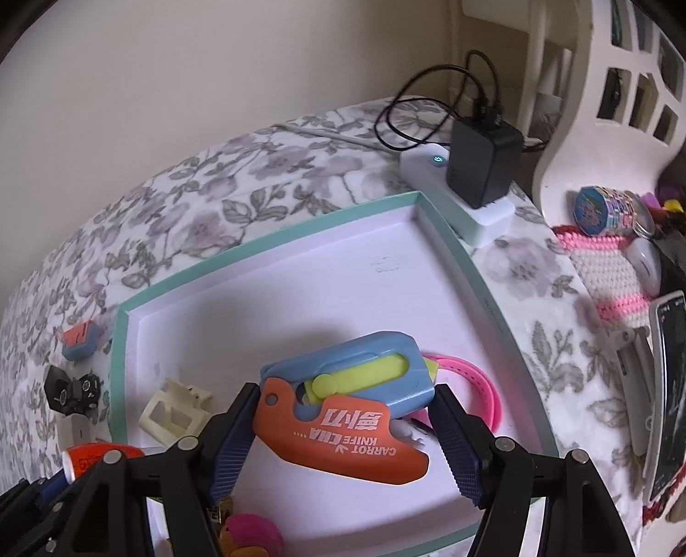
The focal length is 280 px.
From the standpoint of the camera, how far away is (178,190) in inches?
13.57

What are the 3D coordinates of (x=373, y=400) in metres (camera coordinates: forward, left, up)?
(0.100, -0.012, -0.046)

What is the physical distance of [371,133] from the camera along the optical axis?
335 millimetres

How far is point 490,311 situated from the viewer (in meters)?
0.17

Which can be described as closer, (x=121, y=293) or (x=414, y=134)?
(x=121, y=293)

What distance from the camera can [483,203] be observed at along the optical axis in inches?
7.68

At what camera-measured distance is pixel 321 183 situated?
0.28 m

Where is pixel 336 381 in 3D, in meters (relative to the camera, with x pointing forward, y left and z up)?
(0.108, 0.003, -0.041)

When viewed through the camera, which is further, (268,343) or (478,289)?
(268,343)

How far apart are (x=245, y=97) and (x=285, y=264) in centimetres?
33.9

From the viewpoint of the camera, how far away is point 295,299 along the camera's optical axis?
21.3 centimetres

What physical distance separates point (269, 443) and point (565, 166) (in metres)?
0.33

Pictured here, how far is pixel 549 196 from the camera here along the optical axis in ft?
0.77

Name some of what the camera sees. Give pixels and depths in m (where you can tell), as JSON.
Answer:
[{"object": "black power adapter", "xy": [485, 164], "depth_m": 0.166}, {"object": "pink band", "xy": [475, 377]}, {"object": "white slotted basket", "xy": [613, 93]}]

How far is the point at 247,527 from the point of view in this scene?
0.338 ft

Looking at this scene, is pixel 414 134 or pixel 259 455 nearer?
pixel 259 455

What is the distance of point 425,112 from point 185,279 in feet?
1.26

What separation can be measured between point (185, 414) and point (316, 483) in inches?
3.73
